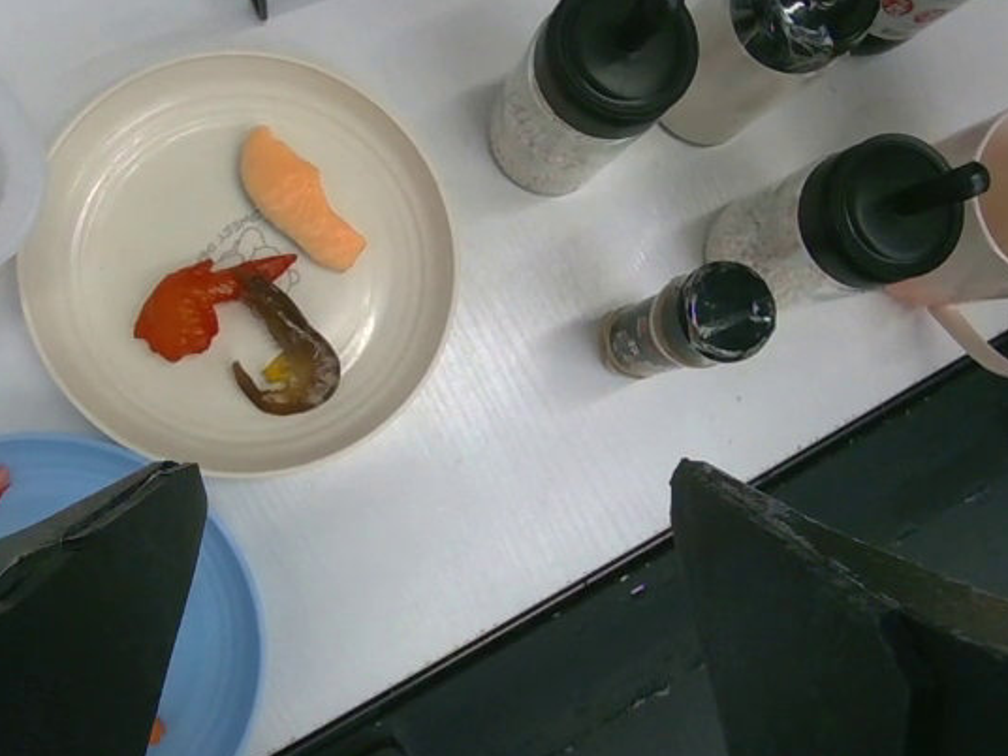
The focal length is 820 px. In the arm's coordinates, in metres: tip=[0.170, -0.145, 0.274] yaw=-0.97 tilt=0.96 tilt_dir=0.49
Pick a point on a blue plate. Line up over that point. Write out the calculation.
Blue plate: at (63, 465)
Spot straight below the gripper: (354, 456)
Offset right in the picture ~ -0.134 m
Offset up in the picture ~ -0.005 m
Picture right, in the arm's axes = (cos(yaw), sin(yaw)) = (cos(-0.97), sin(-0.97)) = (0.565, -0.825)
Picture up, in the arm's axes = (-sin(yaw), cos(yaw)) = (0.825, 0.565)
Move = offset right * picture right + offset up * picture up = -0.134 * (0.565, -0.825) + (-0.005) * (0.825, 0.565) = (-0.080, 0.108) m
Target = tip + move = (0.170, -0.145) + (-0.080, 0.108) = (0.090, -0.037) m
Length of the move = sqrt((-0.080)**2 + 0.108**2) = 0.134 m
Lined up before moving (within 0.02 m)? 0.134 >= 0.02, so no
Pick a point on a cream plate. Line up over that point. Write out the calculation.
Cream plate: at (145, 207)
Spot straight below the gripper: (354, 456)
Offset right in the picture ~ -0.101 m
Offset up in the picture ~ 0.118 m
Picture right, in the arm's axes = (cos(yaw), sin(yaw)) = (cos(-0.97), sin(-0.97)) = (0.565, -0.825)
Picture up, in the arm's axes = (-sin(yaw), cos(yaw)) = (0.825, 0.565)
Move = offset right * picture right + offset up * picture up = -0.101 * (0.565, -0.825) + 0.118 * (0.825, 0.565) = (0.040, 0.150) m
Target = tip + move = (0.170, -0.145) + (0.040, 0.150) = (0.210, 0.005) m
Length of the move = sqrt(0.040**2 + 0.150**2) = 0.155 m
Lined up before moving (within 0.02 m)? 0.155 >= 0.02, so no
